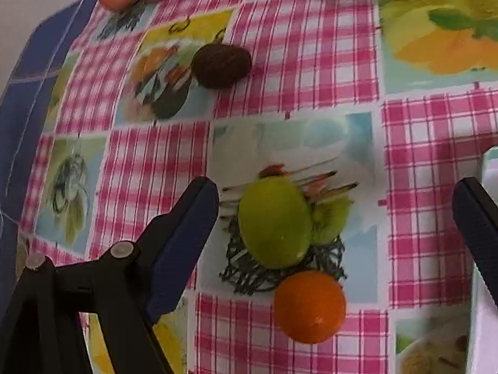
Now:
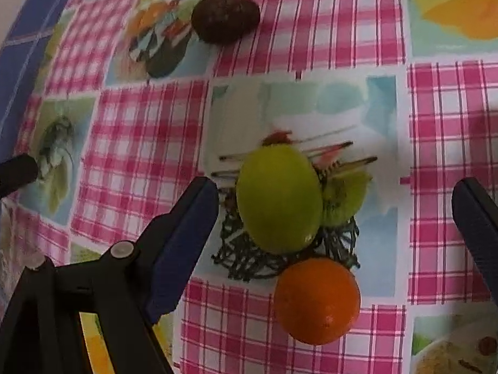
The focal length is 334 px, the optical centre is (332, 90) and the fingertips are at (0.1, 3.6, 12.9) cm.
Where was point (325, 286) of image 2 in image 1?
[315, 293]
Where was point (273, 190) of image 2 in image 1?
[269, 215]
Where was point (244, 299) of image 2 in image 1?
[249, 310]
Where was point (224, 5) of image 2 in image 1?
[220, 54]
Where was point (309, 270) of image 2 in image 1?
[302, 280]
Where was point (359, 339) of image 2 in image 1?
[349, 340]
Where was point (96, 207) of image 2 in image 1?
[112, 236]
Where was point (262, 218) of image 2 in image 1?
[260, 239]
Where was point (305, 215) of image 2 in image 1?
[297, 235]
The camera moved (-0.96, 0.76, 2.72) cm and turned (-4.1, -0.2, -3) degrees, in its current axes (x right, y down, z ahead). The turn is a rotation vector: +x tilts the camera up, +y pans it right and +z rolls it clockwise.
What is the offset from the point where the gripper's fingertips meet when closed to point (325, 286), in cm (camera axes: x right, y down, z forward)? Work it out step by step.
In image 1: (315, 293)
Lens distortion: too large to triangulate
Depth by eye ≈ 11.3 cm
Right of the camera ≈ -0.3 cm
Down from the camera ≈ 7.5 cm
Offset = (right, down, depth) − fingertips = (-0.3, 7.5, 11.3) − (0.1, 3.6, 12.9) = (-0.4, 3.9, -1.6) cm
Between the fingers? no
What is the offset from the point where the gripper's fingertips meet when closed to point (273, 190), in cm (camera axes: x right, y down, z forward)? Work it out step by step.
In image 1: (269, 215)
Lens distortion: small
Corrected for the turn = (269, 215) rotated by (4.1, 0.2, 3) degrees = (266, 185)
Shift in x = 266 − 273 = -7 px, too small to triangulate
Depth by eye ≈ 13.2 cm
Right of the camera ≈ -2.5 cm
Down from the camera ≈ 4.1 cm
Offset = (right, down, depth) − fingertips = (-2.5, 4.1, 13.2) − (0.1, 3.6, 12.9) = (-2.6, 0.5, 0.3) cm
Between the fingers? maybe
